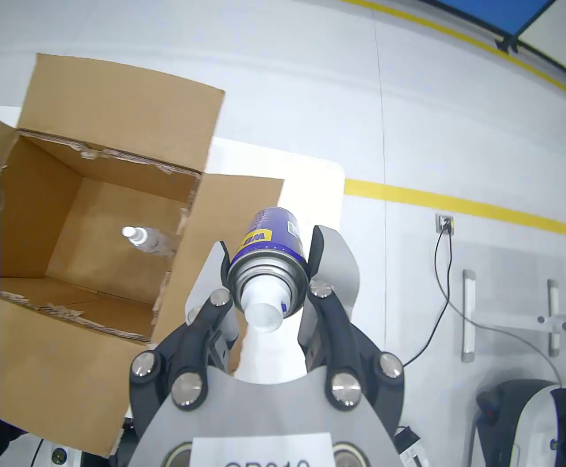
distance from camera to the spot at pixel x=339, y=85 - 1.356 meters
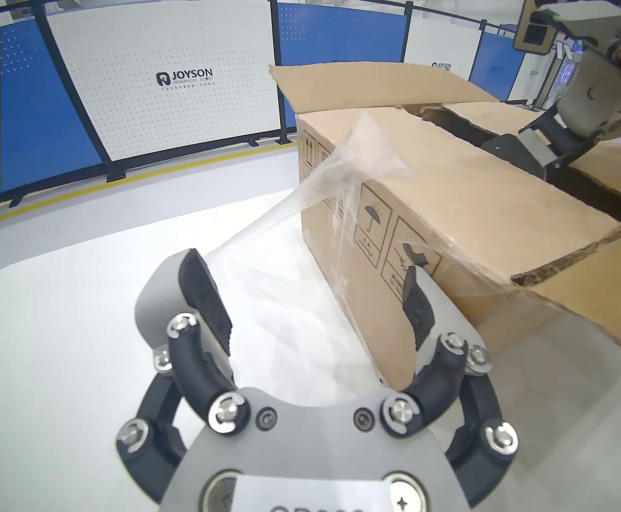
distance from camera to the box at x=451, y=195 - 0.127 meters
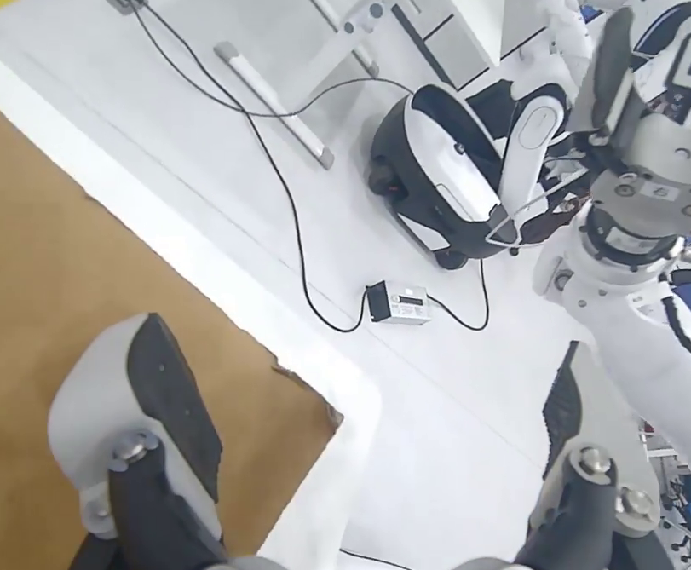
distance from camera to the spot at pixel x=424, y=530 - 1.243 meters
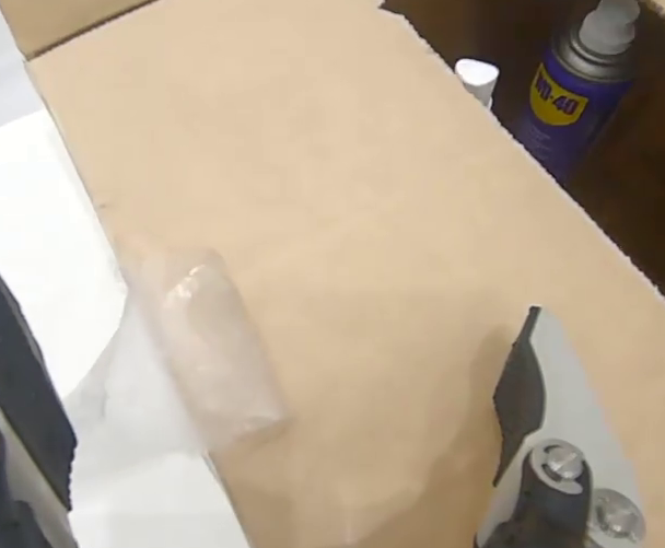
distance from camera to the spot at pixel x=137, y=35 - 0.175 meters
